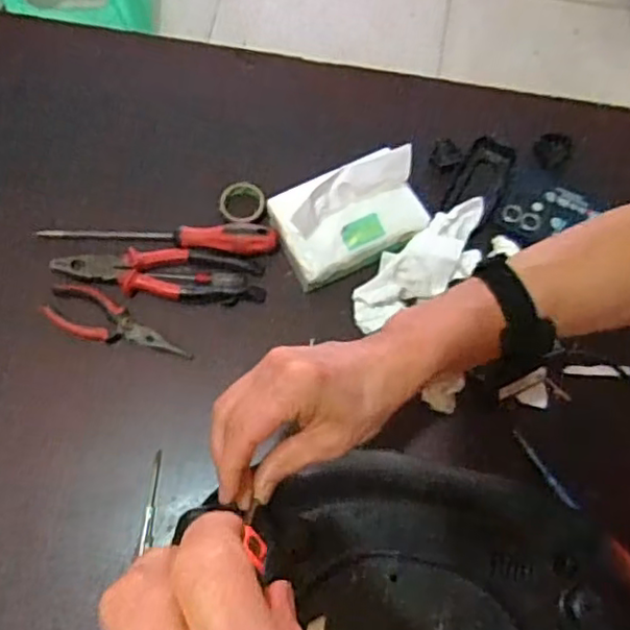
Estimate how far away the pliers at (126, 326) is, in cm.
67.6
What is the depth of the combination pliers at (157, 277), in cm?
69.0
